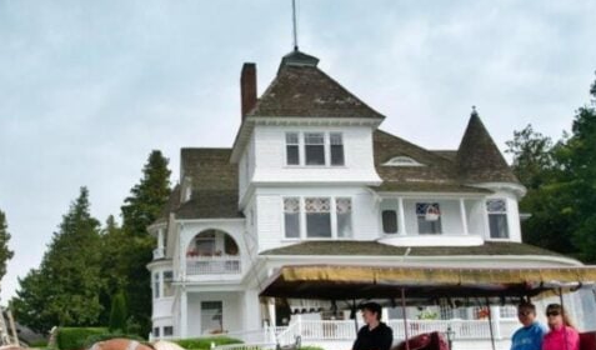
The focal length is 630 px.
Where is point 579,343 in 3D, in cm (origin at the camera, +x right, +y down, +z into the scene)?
(348, 215, 835)

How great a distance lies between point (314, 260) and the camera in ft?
84.0

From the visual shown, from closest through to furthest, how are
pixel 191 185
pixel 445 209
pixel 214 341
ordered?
1. pixel 214 341
2. pixel 445 209
3. pixel 191 185

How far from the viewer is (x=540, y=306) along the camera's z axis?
95.6ft

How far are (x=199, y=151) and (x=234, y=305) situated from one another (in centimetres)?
1270

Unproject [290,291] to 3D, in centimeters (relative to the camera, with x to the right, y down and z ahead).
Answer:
(-12, 162, 861)

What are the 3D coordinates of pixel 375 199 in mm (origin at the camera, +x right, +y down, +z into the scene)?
(3556, 1264, 31050)

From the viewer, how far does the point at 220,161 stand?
4103cm

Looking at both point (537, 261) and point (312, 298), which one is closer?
point (312, 298)

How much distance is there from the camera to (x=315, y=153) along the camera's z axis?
1228 inches

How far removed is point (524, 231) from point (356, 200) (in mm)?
15489

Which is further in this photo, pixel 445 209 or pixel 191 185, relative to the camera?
pixel 191 185

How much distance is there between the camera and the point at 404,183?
3108cm

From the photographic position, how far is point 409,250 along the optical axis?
1108 inches

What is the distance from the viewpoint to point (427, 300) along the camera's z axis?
380 inches

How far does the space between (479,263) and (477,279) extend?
19.4 meters

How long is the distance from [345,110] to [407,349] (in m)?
24.6

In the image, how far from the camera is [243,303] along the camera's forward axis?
31.9 metres

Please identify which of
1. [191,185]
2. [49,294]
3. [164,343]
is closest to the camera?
[164,343]

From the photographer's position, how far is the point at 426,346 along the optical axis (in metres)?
7.46

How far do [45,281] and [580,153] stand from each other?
37368 millimetres

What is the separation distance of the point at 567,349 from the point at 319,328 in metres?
16.9

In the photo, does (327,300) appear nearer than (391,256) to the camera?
Yes
